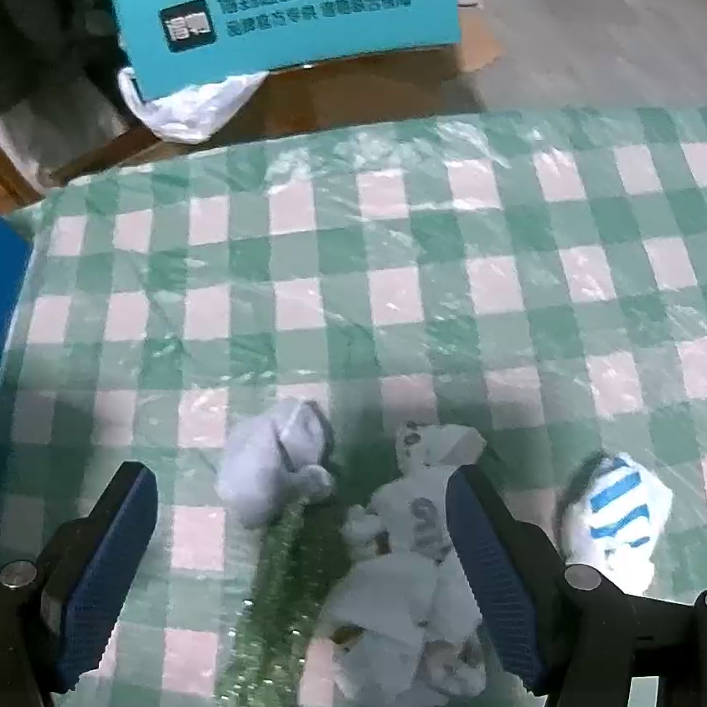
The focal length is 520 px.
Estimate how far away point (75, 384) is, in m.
0.311
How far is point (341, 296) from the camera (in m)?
0.307
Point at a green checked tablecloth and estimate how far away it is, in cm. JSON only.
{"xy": [491, 237], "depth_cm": 29.7}
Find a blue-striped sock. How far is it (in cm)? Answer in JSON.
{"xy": [616, 522], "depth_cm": 17.9}
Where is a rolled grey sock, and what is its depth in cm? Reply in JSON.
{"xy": [277, 463], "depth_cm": 22.9}
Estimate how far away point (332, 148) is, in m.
0.332
